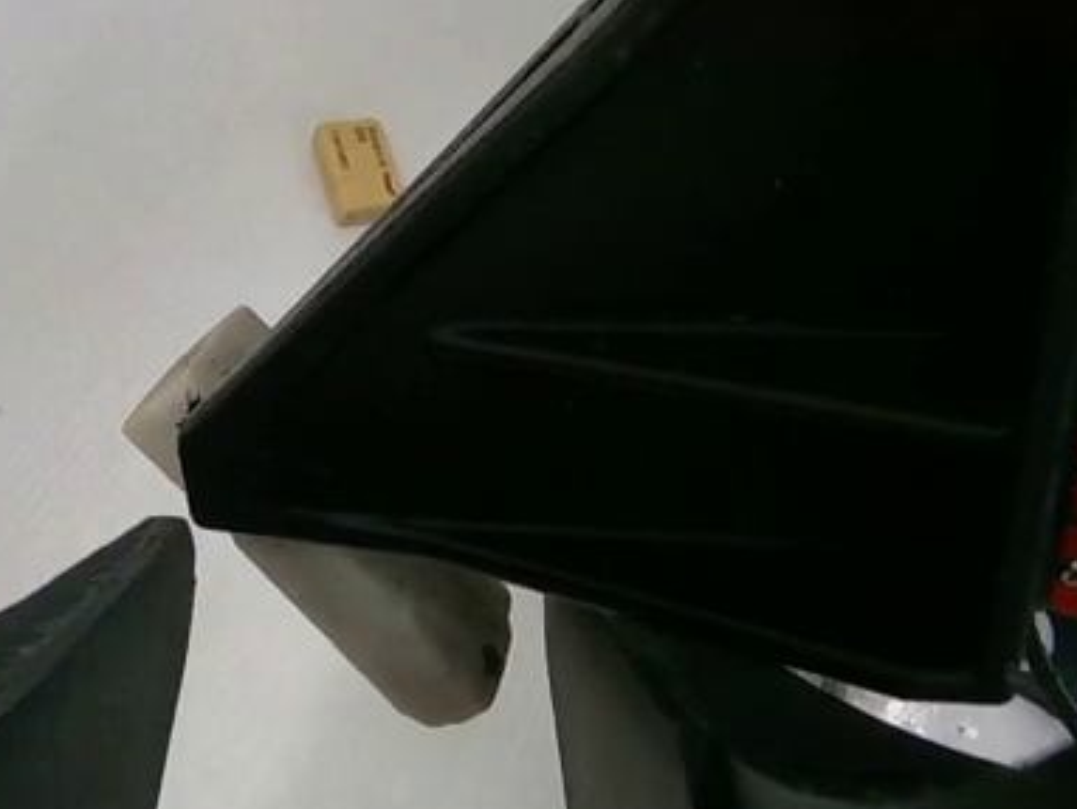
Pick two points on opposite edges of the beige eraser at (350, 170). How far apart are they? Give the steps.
True span ~ 2.4 cm
Opposite edges: (322, 179), (392, 159)
Span in the image = sqrt((392 - 322)**2 + (179 - 159)**2) = 73 px
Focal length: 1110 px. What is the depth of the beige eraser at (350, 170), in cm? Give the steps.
Depth = focal length * true span / span in the image = 1110 * 2.4 / 73 = 36.5 cm
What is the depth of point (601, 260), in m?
0.091
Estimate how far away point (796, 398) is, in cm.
8.8
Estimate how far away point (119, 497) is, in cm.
30.7
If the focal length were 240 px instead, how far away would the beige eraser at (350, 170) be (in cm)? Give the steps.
Depth = focal length * true span / span in the image = 240 * 2.4 / 73 = 7.9 cm
